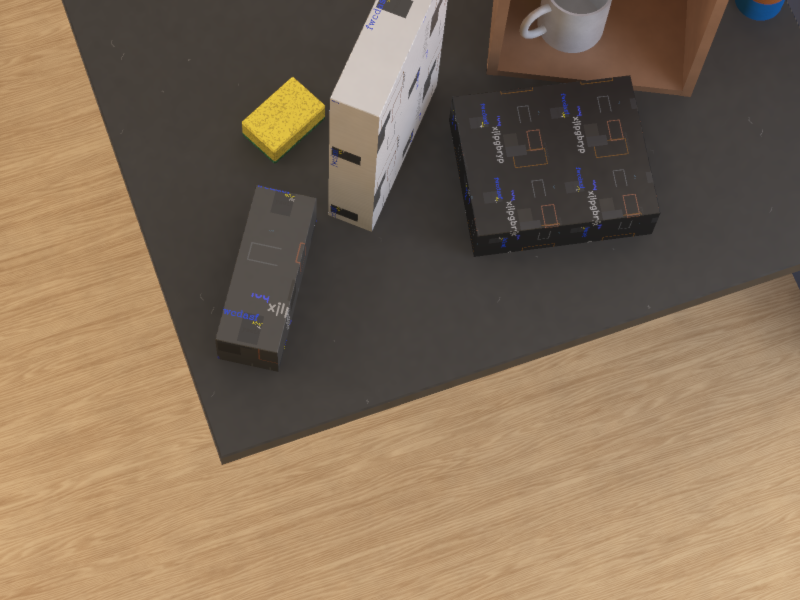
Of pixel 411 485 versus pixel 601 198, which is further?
pixel 411 485

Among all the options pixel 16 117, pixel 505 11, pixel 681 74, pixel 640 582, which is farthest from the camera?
pixel 16 117

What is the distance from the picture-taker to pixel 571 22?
230.9 centimetres

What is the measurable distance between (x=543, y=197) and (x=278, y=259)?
0.31 meters

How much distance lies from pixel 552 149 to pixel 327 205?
0.27m

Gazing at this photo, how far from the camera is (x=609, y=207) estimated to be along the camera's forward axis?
2.25m

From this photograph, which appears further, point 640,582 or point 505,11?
point 640,582

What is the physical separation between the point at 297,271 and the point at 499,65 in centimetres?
38.1

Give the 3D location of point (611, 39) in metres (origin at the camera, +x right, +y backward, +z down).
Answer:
(0.257, -2.386, -0.317)

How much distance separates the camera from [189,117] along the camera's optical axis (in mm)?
2340

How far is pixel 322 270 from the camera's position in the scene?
227.7cm

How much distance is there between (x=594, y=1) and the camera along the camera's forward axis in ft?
7.85

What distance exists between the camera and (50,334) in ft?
9.53

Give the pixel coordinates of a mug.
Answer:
[568, 23]

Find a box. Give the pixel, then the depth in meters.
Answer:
(381,104), 2.019 meters

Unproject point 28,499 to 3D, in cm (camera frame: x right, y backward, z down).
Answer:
(-53.3, -281.3, 28.6)

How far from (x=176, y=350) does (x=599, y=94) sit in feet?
2.90

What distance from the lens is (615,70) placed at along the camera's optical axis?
2371 millimetres

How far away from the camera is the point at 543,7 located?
7.570ft
